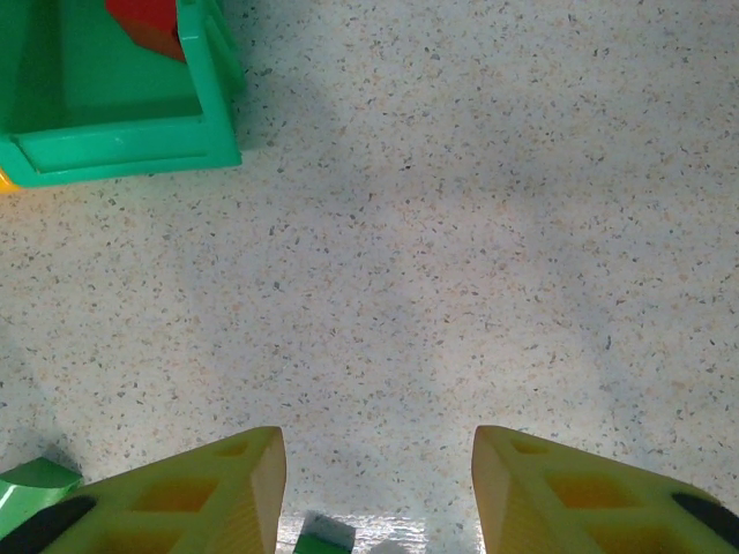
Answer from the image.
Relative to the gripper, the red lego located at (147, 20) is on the left.
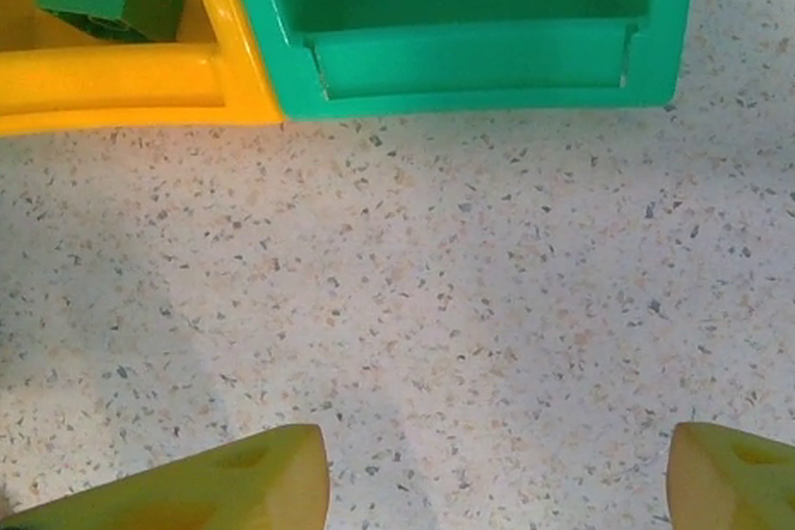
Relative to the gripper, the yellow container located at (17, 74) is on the left.
